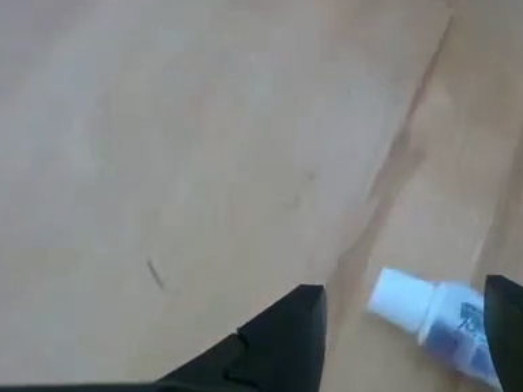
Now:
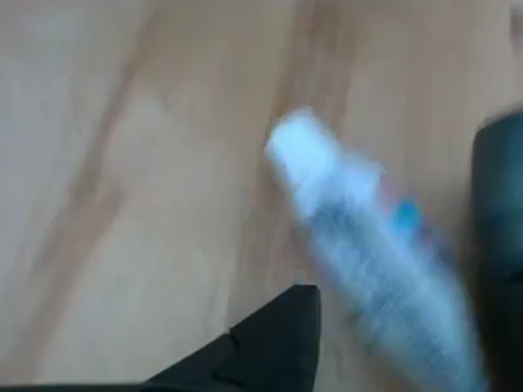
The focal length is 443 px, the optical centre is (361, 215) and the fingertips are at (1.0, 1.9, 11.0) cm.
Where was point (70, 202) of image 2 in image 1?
[389, 154]
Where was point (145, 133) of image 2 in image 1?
[438, 115]
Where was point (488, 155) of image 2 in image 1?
out of view
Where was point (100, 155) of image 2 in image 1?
[409, 125]
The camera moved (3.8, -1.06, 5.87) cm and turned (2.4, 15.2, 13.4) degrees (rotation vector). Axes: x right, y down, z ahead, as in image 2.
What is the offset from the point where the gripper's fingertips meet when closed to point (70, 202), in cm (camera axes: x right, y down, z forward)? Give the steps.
Same point in image 1: (389, 154)
Lens distortion: small
Corrected for the turn = (389, 154) rotated by (-2.4, -15.2, -13.4) degrees = (258, 181)
Disparity in x = 258 - 70 = 188 px
Pixels from centre = 258 - 361 = -103 px
Depth = (focal length * move right - pixels from centre * move ahead) / disparity = (443 * 3.8 - (-103) * 5.87) / 188 = (1683.4 - (-604.61)) / 188 = 2288.01 / 188 = 12.2 cm
Right of the camera ≈ -8.2 cm
Down from the camera ≈ -0.4 cm
Offset = (right, down, depth) - fingertips = (-8.2, -0.4, 12.2) - (1.0, 1.9, 11.0) = (-9.2, -2.3, 1.2) cm
Between the fingers? no
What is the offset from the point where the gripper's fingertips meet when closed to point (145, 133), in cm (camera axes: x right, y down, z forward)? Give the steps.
Same point in image 1: (438, 115)
Lens distortion: small
Corrected for the turn = (438, 115) rotated by (-2.4, -15.2, -13.4) degrees = (298, 133)
Disparity in x = 298 - 145 = 153 px
Pixels from centre = 298 - 361 = -63 px
Depth = (focal length * move right - pixels from centre * move ahead) / disparity = (443 * 3.8 - (-63) * 5.87) / 153 = (1683.4 - (-369.81)) / 153 = 2053.21 / 153 = 13.4 cm
Right of the camera = (x - centre x) * depth / focal length = (145 - 361) * 13.4 / 443 = -6.5 cm
Down from the camera = (y - centre y) * depth / focal length = (133 - 215) * 13.4 / 443 = -2.5 cm
Offset = (right, down, depth) - fingertips = (-6.5, -2.5, 13.4) - (1.0, 1.9, 11.0) = (-7.5, -4.4, 2.4) cm
Between the fingers? no
